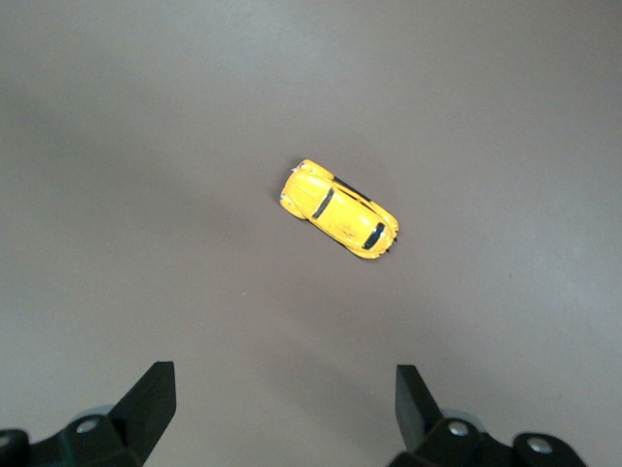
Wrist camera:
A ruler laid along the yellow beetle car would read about 0.10 metres.
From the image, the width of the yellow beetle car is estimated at 0.05 metres.
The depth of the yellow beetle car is 0.31 metres.
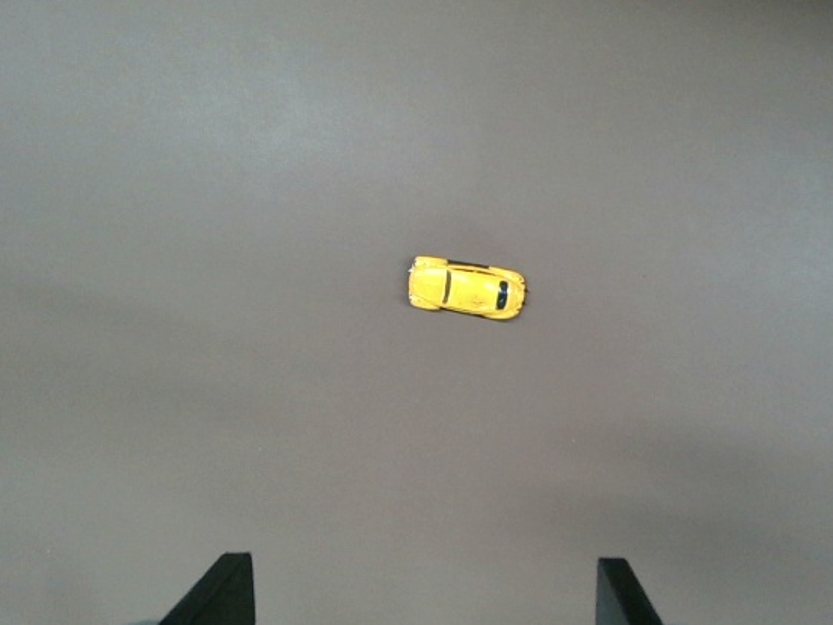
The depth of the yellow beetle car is 0.52 metres.
